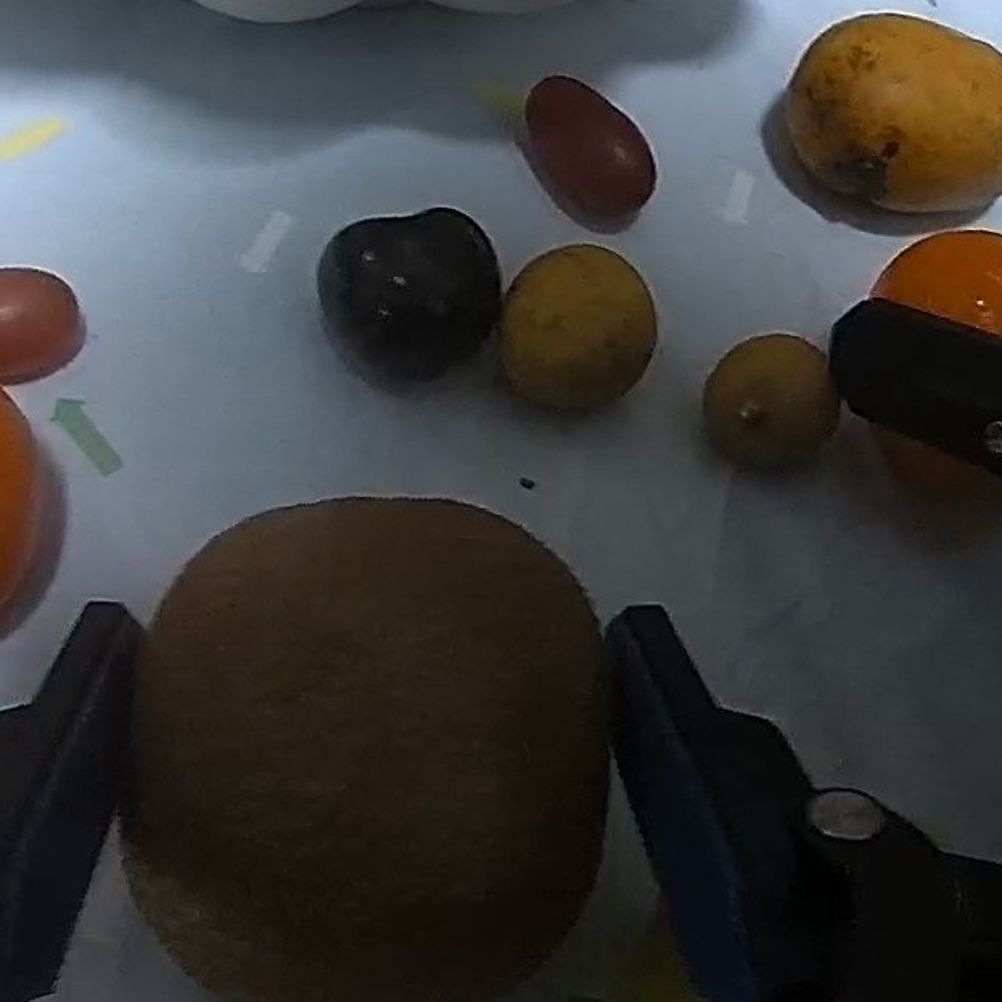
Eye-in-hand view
**If this photo were mirrored top-to-bottom, would the orange at (972, 283) appear on the right or left of the dark plum at (410, 291)?**
Right

**If the aim is to nudge the brown kiwi at (367, 758) so it ends up further from the mango at (906, 108), should the gripper contact the brown kiwi at (367, 758) on its left or right side from the camera's perspective?**
Right

**Suppose one were moved onto the camera's line of sight to the other, both keeping their distances. Which of the orange at (972, 283) or the brown kiwi at (367, 758) would do the blocking?**
The brown kiwi

**To centre the orange at (972, 283), which direction would be counterproductive to pan, left or right?**
Left

**Does `assert z(the brown kiwi at (367, 758)) >= z(the dark plum at (410, 291))` pass, with z the distance along the camera's optical axis?**
No

**Setting something down next to the mango at (906, 108) but not between the dark plum at (410, 291) and the mango at (906, 108), which side of the mango at (906, 108) should it go, left or right?**
Right

